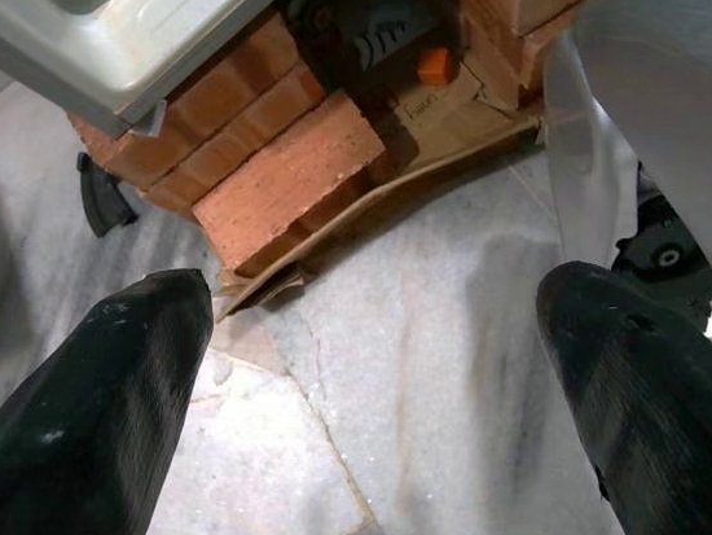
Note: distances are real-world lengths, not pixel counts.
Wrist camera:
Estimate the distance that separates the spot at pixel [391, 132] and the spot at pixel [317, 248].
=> around 15.7cm
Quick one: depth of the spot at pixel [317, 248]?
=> around 58.9cm
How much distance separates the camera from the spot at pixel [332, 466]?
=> around 55.2cm
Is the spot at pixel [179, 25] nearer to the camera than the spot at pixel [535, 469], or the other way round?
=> the spot at pixel [179, 25]
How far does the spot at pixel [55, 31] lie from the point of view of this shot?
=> around 36.9cm
